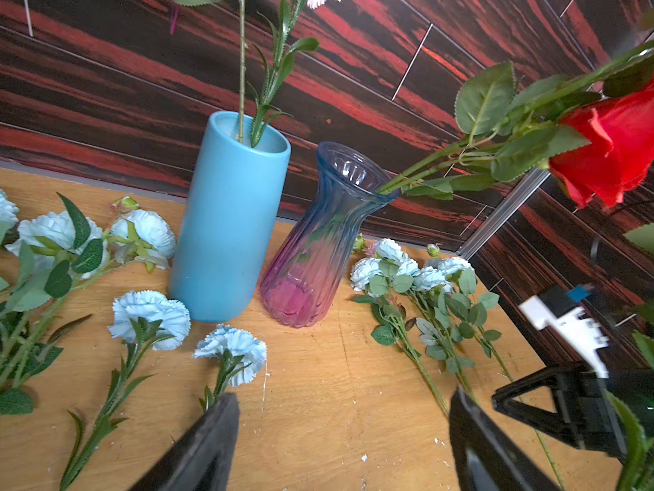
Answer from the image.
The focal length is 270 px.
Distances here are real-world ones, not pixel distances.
pixel (136, 122) to pixel (526, 381) dist - 0.574 meters
pixel (526, 381) vs pixel (510, 292) closest - pixel (526, 381)
pixel (543, 373) depth estimate - 0.278 meters
depth of pixel (570, 240) - 0.628 meters
nearer to lens (pixel (66, 409) / pixel (359, 435)) - pixel (66, 409)
distance from camera to pixel (136, 122) - 0.391 meters
Euclidean pixel (543, 373)–pixel (66, 409) - 0.444 meters
